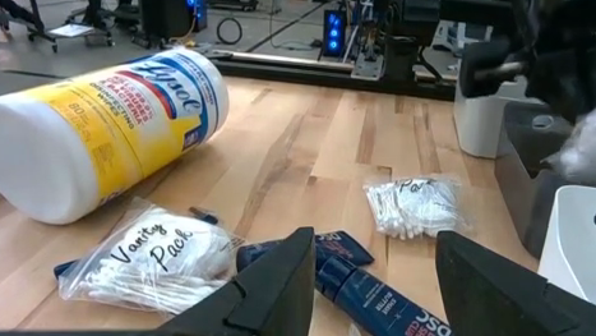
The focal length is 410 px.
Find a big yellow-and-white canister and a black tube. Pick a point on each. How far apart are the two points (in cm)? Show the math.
Big yellow-and-white canister: at (95, 125), depth ≈ 31.4 cm
Black tube: at (380, 316), depth ≈ 26.5 cm
Difference across the image ≈ 24.9 cm
Depth difference = 31.4 − 26.5 = 4.9 cm
Straight-line distance = √(difference across the image² + depth difference²) = √(24.9² + 4.9²) = 25.4 cm
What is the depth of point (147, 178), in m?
0.41
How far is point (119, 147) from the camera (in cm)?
33.2
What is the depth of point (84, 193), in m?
0.32
